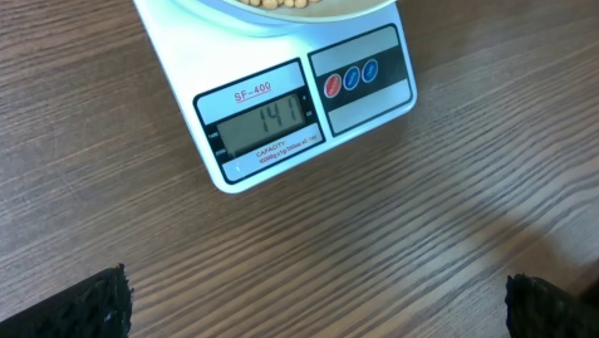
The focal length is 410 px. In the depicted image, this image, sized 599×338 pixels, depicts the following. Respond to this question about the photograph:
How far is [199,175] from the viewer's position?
25.2 centimetres

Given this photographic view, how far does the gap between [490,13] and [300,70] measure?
0.602 ft

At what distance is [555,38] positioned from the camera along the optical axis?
34.3cm

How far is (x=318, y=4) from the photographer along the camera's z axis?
0.693 feet

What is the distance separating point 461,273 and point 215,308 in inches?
7.81

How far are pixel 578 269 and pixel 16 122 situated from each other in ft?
1.531

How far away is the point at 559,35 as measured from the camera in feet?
1.132

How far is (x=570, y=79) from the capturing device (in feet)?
1.166

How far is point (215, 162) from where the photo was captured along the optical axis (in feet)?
0.779

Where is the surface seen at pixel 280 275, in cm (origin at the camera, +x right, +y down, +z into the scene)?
(-1.2, 7.1, 27.7)

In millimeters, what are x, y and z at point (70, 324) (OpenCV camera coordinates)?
(-42, 29, 79)

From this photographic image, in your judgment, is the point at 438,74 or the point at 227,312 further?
the point at 438,74

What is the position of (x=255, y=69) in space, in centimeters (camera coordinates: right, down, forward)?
(-2.5, -5.7, 23.4)

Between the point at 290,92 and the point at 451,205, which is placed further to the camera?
the point at 451,205

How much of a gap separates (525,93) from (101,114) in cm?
32.5

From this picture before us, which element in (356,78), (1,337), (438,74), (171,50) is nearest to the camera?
(1,337)

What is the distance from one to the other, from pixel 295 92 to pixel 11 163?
0.154 meters

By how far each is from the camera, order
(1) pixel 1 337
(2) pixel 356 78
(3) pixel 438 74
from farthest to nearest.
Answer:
(3) pixel 438 74
(2) pixel 356 78
(1) pixel 1 337

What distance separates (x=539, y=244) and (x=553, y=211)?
1.31 inches

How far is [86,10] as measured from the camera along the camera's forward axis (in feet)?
0.728

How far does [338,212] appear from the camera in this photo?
0.941 feet

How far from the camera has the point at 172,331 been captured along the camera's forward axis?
25.7cm

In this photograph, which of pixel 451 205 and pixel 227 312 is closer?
pixel 227 312
